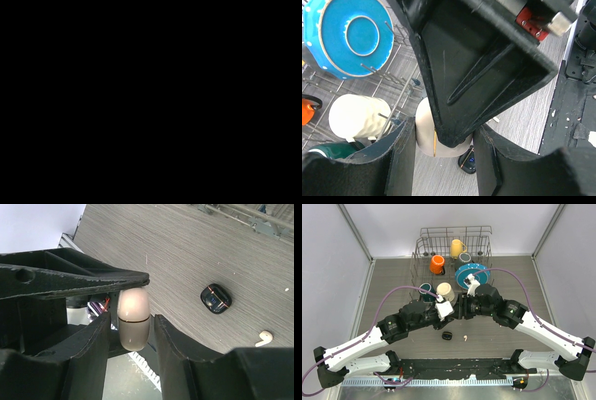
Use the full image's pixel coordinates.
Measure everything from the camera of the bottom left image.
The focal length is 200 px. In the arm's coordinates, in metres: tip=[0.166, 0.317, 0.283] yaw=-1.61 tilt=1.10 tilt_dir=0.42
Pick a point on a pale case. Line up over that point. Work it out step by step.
Pale case: pixel (133, 318)
Going straight down, the gripper lands at: (131, 316)
Offset right in the picture ~ 0.018 m
Offset up in the picture ~ 0.001 m
Picture right, in the arm's axes = (cos(yaw), sin(yaw)) = (cos(-1.61), sin(-1.61)) = (-0.039, -0.999)
Picture up, in the arm's axes = (-sin(yaw), cos(yaw)) = (0.999, -0.039)
Move = offset right * picture right + offset up * picture up = 0.018 * (-0.039, -0.999) + 0.001 * (0.999, -0.039) = (0.000, -0.018) m
Goal = tip + move = (0.166, 0.317) + (0.000, -0.018) = (0.166, 0.299) m
Distance to move = sqrt(0.000**2 + (-0.018)**2) = 0.018 m
Lined up before moving (within 0.02 m)? 0.018 < 0.02, so yes
